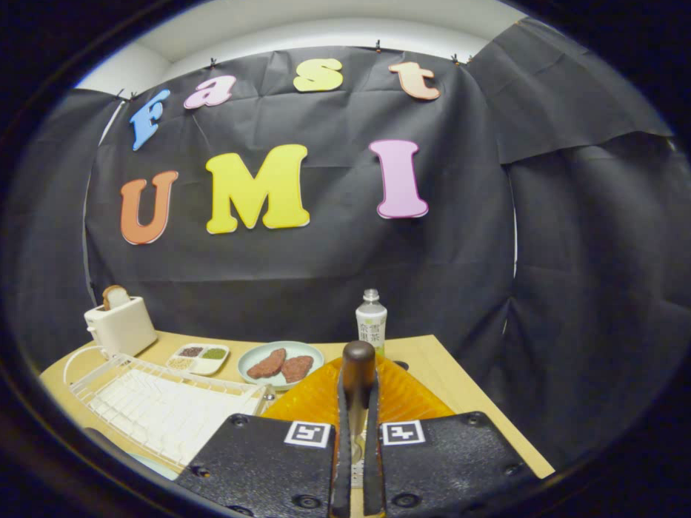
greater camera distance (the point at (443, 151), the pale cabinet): Pale cabinet not visible.
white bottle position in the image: (370, 320)
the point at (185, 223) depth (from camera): 69.2 cm.
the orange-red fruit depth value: Not in the image.
